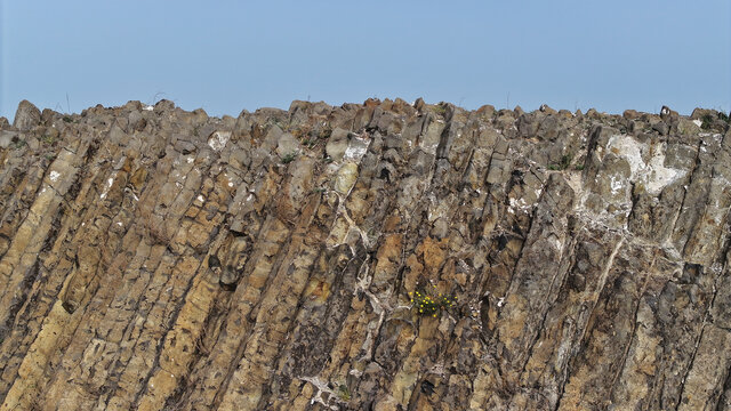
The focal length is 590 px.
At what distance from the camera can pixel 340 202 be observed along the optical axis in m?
17.2

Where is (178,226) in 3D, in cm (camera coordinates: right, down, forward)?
(-556, 63, 1741)

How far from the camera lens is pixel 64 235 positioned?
60.9 feet

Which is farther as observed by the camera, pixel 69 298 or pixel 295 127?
pixel 295 127

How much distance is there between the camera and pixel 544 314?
1531cm

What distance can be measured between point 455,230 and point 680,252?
6.00 metres

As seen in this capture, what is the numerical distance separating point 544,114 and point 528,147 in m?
3.07

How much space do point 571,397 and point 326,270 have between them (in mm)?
7091

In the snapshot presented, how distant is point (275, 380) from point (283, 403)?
60cm

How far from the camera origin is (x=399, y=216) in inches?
656

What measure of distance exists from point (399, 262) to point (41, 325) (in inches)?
415

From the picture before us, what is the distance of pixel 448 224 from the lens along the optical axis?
16.4 m

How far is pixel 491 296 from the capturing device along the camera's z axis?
1544 cm

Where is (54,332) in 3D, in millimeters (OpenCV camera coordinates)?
(-9027, 3694, 16969)

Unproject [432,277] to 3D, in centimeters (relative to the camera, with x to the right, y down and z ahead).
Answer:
(181, 196, 1584)

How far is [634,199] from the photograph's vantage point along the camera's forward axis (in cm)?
1645

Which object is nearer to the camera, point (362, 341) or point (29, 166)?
point (362, 341)

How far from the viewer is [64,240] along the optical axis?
18.5 meters

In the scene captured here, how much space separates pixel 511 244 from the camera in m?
15.9

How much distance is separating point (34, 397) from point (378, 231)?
1056 centimetres
